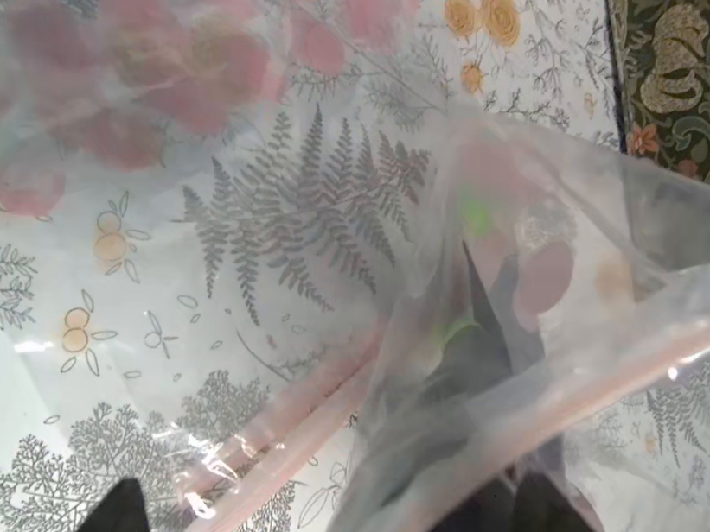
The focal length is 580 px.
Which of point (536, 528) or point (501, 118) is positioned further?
point (501, 118)

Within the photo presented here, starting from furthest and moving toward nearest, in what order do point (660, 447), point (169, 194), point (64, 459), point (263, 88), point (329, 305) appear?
point (660, 447)
point (329, 305)
point (263, 88)
point (169, 194)
point (64, 459)

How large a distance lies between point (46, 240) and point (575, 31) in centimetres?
39.9

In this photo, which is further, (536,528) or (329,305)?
(329,305)

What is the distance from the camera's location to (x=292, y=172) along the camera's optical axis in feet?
0.965

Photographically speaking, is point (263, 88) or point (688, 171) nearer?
point (263, 88)

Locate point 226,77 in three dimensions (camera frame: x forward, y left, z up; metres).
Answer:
(0.271, 0.063, 0.087)

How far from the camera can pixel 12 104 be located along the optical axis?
218 mm

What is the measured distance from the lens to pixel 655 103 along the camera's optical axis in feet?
1.528

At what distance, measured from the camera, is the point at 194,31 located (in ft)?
0.858

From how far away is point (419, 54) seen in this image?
0.346 meters

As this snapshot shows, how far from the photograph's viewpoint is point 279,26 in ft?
0.947

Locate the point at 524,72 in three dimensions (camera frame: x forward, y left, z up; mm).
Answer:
(405, -119, 129)

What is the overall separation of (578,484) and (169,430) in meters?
0.288

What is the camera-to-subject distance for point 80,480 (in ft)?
0.783

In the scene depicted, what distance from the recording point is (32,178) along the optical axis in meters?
0.223

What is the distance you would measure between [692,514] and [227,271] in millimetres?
438

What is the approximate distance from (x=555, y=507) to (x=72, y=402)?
201mm

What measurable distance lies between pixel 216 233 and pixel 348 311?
84mm

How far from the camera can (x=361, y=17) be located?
1.050ft

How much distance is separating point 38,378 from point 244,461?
0.098 meters

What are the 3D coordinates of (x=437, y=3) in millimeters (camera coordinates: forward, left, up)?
(355, -52, 157)

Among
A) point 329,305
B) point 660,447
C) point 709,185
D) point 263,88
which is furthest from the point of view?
point 660,447
